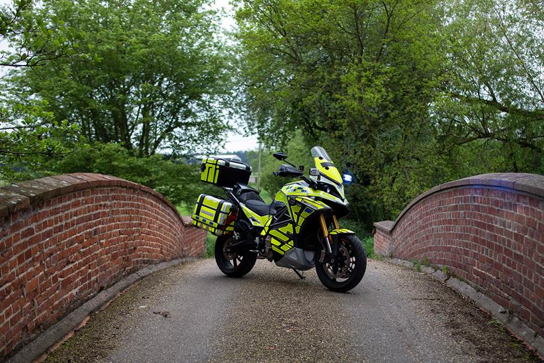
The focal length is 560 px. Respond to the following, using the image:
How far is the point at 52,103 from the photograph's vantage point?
20.3 m

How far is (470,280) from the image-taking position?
5816 mm

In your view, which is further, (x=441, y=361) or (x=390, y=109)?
(x=390, y=109)

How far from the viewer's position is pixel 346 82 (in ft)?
59.6

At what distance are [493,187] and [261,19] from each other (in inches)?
684

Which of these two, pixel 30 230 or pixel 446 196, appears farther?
pixel 446 196

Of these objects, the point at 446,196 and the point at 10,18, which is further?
the point at 446,196

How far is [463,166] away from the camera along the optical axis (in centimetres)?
1603

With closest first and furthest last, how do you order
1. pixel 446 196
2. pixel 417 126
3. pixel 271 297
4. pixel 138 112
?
pixel 271 297
pixel 446 196
pixel 417 126
pixel 138 112

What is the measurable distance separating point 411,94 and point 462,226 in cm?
1325

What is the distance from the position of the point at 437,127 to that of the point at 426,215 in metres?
9.12

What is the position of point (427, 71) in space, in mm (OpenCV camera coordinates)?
(5138, -3626, 18422)

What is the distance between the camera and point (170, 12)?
24.7m

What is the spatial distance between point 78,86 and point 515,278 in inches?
729

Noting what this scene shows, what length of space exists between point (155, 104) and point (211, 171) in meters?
15.8

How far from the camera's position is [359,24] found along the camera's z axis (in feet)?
65.4

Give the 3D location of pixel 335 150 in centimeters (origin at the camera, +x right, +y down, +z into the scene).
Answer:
(235, -114, 2066)

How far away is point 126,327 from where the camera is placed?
4.48 m

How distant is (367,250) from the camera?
682 inches

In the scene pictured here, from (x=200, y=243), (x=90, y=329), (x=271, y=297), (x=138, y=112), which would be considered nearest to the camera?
(x=90, y=329)

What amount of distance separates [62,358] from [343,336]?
2.00 meters

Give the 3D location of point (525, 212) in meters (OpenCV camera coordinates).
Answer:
(2.04, 0.25, 4.48)

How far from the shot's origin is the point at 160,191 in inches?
837
